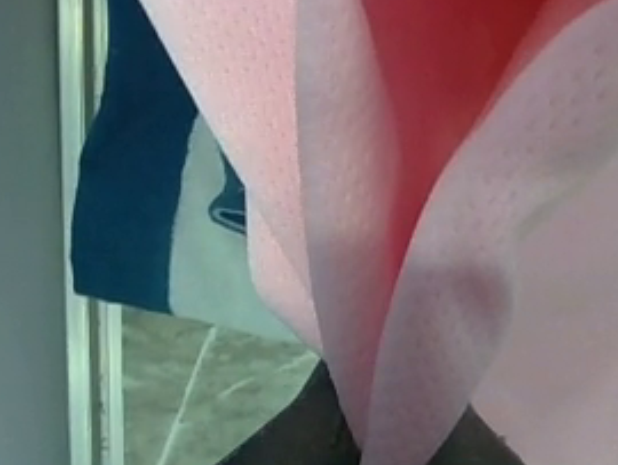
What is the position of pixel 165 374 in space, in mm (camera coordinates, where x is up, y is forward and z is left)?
(-55, 357, 54)

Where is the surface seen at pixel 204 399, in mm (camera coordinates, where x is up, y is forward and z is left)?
(-65, 354, 39)

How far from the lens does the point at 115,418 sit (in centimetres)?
37.0

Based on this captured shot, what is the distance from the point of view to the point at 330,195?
10.6 centimetres

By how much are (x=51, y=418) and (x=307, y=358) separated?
121 mm

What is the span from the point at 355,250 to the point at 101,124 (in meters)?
0.21

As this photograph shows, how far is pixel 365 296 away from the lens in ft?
0.35

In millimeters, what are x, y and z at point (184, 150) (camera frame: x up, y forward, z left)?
(26, 297, 39)

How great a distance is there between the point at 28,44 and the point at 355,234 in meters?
0.28

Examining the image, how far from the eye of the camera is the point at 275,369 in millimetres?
341

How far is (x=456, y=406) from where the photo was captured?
0.10m

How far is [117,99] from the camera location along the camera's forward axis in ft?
1.00

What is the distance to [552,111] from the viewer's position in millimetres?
91

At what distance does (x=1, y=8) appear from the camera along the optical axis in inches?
13.34

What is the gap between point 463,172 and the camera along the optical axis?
0.09m
